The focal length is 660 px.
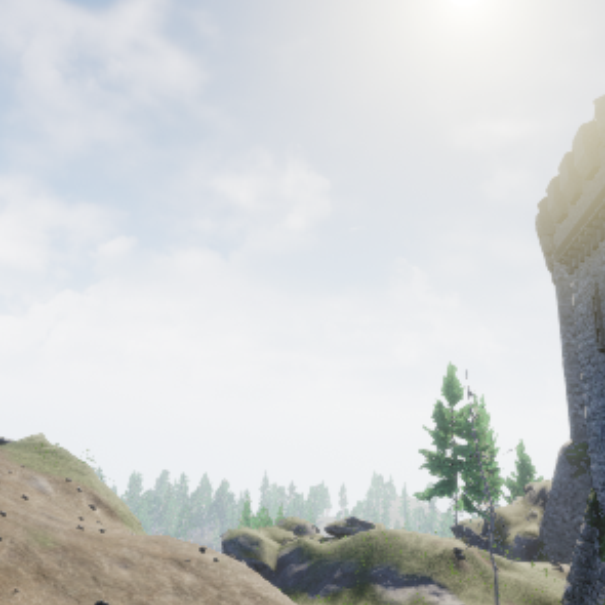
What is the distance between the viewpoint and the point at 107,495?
27420mm

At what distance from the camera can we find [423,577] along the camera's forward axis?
30424 millimetres

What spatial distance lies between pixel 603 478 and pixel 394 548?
10312 mm

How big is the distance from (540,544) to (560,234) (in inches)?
1004

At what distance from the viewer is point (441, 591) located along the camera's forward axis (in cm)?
2931

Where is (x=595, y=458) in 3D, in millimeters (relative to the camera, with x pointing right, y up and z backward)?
(11991, -6033, -28991)

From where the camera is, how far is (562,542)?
4650cm

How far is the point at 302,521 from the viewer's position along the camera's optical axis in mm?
47621

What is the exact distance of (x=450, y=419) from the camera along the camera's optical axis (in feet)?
162

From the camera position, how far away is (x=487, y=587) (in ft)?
98.7

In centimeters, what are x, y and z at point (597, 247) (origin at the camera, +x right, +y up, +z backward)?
(1183, 251, -2697)

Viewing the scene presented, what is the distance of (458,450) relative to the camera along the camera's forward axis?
151 ft

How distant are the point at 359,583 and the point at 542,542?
20.7 meters

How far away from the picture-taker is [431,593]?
29.3 m

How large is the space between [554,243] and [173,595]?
23.5 meters

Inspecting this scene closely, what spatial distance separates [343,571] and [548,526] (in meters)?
20.3

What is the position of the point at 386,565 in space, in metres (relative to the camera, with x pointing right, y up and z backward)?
(3.69, -11.45, -32.21)
